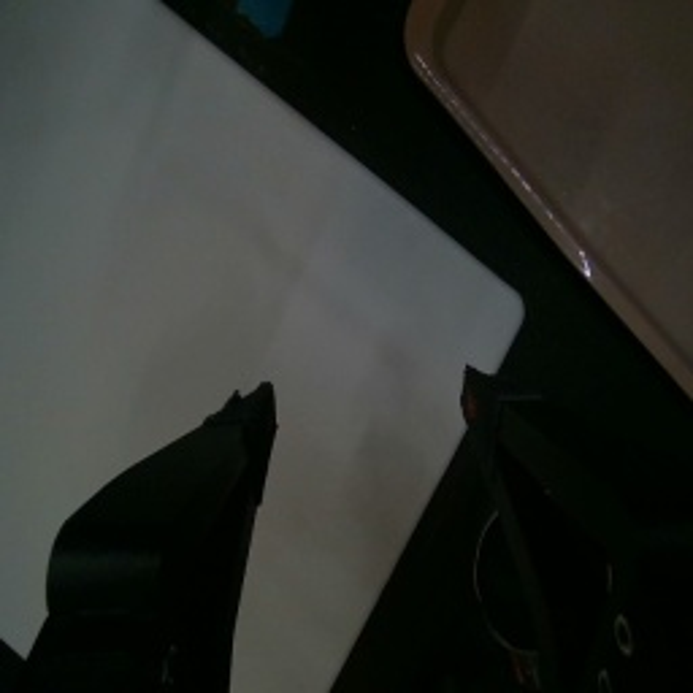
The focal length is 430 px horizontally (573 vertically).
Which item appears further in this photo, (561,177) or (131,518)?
(561,177)

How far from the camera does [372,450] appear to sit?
0.206 meters

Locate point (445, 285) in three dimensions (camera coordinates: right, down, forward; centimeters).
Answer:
(4.6, -2.5, 19.7)

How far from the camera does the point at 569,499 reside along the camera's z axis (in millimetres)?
88

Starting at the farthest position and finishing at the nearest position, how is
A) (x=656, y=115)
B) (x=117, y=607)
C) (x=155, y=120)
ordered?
(x=155, y=120) → (x=656, y=115) → (x=117, y=607)

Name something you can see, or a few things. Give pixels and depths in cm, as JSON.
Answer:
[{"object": "white board", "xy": [244, 299], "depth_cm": 20.8}]

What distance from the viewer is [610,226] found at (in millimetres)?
188

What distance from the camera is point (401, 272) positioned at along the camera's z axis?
199mm

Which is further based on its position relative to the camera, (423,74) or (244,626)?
(244,626)

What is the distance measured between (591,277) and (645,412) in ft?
0.179

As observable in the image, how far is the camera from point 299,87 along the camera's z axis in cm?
20.0

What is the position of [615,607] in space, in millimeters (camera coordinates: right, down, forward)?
(49, 34, 77)

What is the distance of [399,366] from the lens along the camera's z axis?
0.663ft

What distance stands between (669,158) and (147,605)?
228 millimetres

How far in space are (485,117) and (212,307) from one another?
144 millimetres

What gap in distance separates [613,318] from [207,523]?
0.613ft

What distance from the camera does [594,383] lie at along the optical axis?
19.5cm

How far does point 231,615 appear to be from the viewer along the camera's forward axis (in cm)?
10.4
